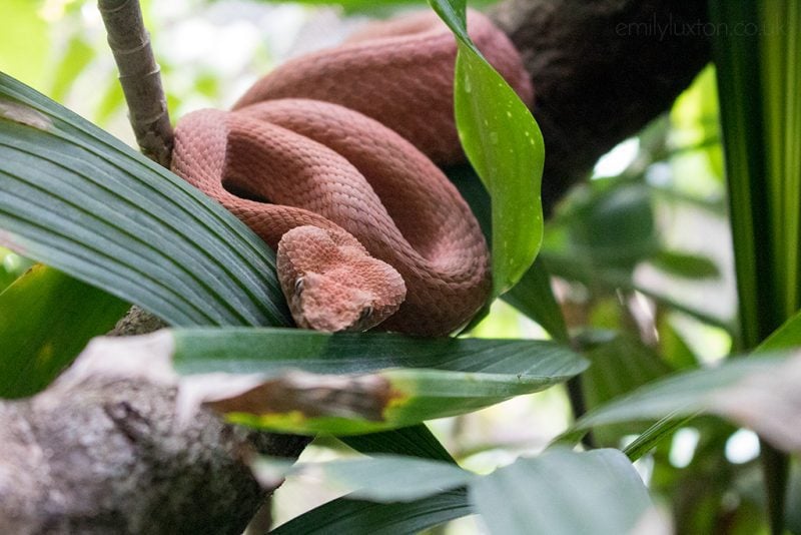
Prompt: i need the depth for the broad leaf near (323, 396)
Response: 25.5 centimeters

